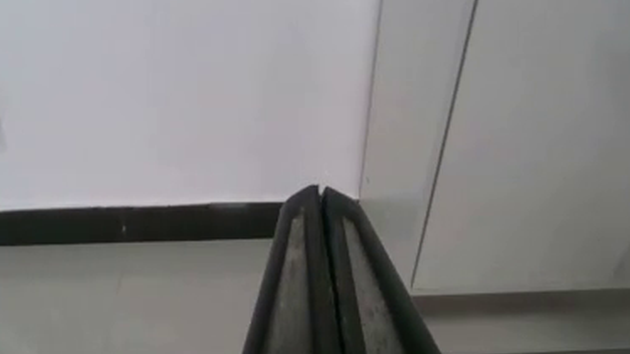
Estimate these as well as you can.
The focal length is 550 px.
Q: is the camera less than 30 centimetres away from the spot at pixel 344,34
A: No
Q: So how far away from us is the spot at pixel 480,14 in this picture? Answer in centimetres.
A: 36.1 centimetres
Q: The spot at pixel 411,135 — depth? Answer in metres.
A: 0.465 metres
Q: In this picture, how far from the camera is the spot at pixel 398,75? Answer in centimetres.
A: 50.2 centimetres
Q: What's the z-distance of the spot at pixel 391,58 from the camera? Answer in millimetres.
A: 526 millimetres
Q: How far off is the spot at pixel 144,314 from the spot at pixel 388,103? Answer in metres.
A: 0.350 metres
